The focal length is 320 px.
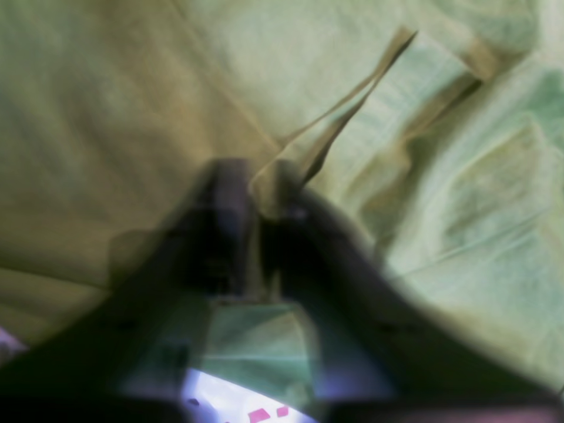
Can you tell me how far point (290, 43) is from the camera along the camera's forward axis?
14.5 centimetres

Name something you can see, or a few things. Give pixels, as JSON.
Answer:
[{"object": "t-shirt", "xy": [56, 118]}]

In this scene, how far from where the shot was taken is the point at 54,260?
0.125 m

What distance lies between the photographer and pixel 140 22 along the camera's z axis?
13.5 cm

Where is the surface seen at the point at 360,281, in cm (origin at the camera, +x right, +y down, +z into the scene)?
(1.6, 1.5, 7.0)

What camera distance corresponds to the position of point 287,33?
0.477 feet

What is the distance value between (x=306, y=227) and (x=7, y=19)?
0.155 m

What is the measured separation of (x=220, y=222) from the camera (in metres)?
0.090

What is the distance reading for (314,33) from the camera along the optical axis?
147mm

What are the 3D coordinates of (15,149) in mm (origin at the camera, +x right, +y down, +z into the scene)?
(-110, -26, 124)

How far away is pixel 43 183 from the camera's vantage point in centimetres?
12.6

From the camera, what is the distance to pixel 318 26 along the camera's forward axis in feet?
0.484
